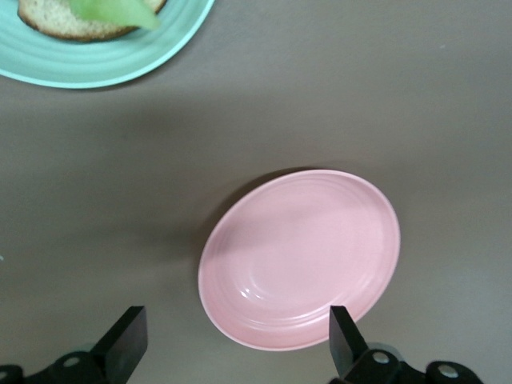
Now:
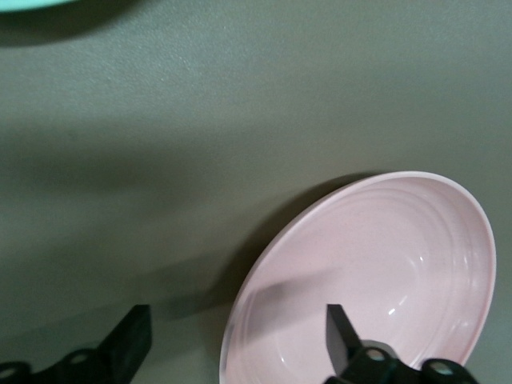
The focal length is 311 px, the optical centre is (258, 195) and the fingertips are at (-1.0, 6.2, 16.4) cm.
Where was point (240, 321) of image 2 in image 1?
[216, 238]
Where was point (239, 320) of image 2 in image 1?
[216, 237]
